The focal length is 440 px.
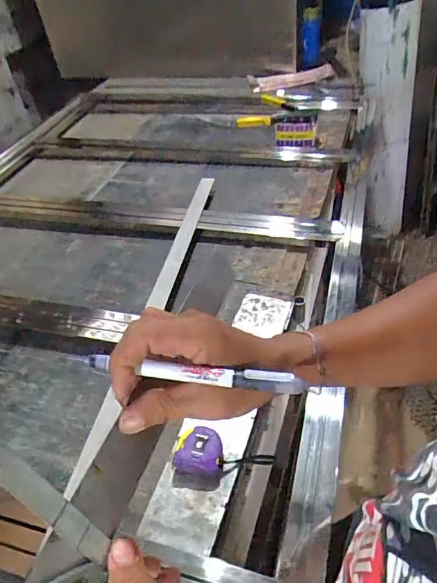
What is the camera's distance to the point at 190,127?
5.286 ft

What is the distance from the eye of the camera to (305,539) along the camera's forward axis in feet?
2.633

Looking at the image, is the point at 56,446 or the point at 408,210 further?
the point at 408,210

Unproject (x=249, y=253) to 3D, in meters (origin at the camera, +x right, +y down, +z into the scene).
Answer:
(0.076, -0.091, 1.064)

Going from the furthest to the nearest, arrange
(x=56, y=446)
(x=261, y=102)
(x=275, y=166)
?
(x=261, y=102), (x=275, y=166), (x=56, y=446)

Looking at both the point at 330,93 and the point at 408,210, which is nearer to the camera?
the point at 330,93

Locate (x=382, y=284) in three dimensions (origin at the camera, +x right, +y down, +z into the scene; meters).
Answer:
(0.776, -0.031, 2.085)

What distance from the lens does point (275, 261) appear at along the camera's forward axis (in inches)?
40.36

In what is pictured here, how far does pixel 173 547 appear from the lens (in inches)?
23.17

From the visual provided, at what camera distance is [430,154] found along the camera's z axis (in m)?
2.120

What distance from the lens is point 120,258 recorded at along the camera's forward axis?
43.09 inches

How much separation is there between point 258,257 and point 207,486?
551mm

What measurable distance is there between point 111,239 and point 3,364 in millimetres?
434

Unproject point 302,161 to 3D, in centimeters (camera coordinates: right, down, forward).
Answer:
(25.4, -39.2, 132.9)

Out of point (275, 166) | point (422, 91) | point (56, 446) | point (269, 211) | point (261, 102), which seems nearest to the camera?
point (56, 446)

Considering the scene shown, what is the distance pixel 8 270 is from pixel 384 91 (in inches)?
59.96

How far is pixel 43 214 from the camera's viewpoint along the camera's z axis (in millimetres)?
1227

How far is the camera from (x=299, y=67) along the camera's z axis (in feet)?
6.337

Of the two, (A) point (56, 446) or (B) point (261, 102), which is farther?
(B) point (261, 102)

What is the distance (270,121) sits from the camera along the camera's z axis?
4.516 ft

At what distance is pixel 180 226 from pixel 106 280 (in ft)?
0.771

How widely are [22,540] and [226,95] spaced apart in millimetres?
1615

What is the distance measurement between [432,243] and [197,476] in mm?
1981
